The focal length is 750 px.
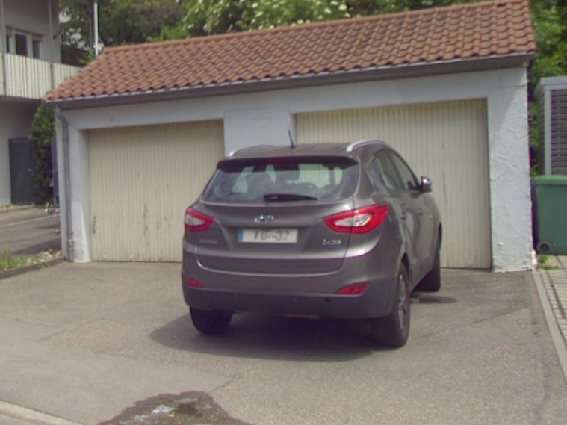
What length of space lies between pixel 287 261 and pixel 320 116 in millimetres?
4932

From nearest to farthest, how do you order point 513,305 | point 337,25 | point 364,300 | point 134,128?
1. point 364,300
2. point 513,305
3. point 134,128
4. point 337,25

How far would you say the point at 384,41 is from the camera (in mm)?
10722

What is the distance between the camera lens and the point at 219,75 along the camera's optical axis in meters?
10.7

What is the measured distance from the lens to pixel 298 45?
1127 centimetres

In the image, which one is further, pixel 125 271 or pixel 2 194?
pixel 2 194

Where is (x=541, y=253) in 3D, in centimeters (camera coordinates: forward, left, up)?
(982, -297, -46)

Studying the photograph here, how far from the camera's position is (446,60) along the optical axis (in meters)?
9.40

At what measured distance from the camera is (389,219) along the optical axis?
6002 mm

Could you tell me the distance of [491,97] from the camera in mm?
9856

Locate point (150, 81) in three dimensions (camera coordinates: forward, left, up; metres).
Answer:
(10.85, 1.95, 1.88)

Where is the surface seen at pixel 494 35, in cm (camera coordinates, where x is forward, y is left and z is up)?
(1008, -255, 216)

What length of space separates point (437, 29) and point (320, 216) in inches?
232

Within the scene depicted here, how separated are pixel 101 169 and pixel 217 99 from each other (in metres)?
2.24

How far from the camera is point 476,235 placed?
1006 centimetres

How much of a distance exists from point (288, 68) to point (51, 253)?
184 inches

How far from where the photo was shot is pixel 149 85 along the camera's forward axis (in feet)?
35.2

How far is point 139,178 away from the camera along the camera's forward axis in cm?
1116

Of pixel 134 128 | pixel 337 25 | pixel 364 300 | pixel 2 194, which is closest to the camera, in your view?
pixel 364 300

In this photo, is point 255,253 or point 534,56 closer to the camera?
point 255,253

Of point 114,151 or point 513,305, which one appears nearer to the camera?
point 513,305

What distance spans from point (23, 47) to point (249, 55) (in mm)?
17224

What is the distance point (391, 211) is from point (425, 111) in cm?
434
